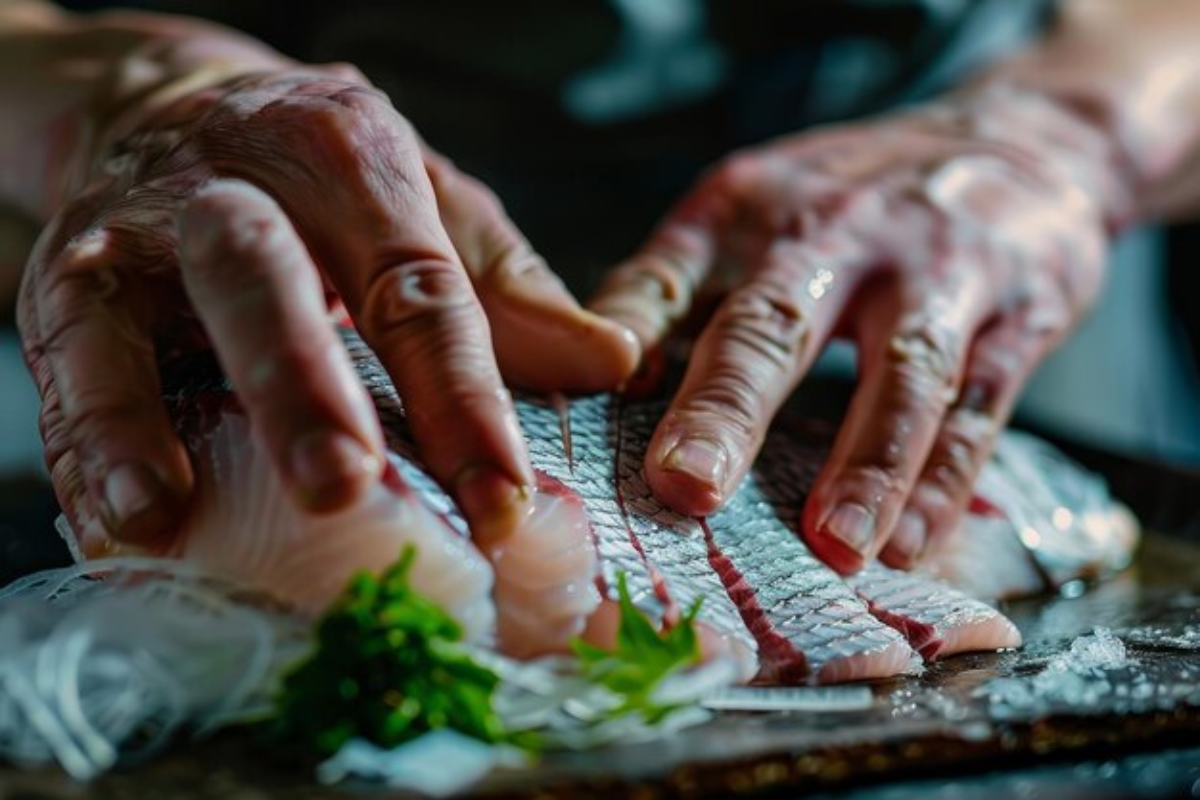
Not the pixel distance, the real one: how far is the fish fillet @ (635,540) from the green parsley garnish @ (386,672)?
A) 0.195 m B) 0.090 m
-> B
To pick up the green parsley garnish @ (386,672), how wide is it across?
A) 0.020 m B) 0.029 m C) 0.042 m
-> C
Is the fish fillet @ (635,540) or is the green parsley garnish @ (386,672) the farther one from the camera?
A) the green parsley garnish B) the fish fillet
-> B
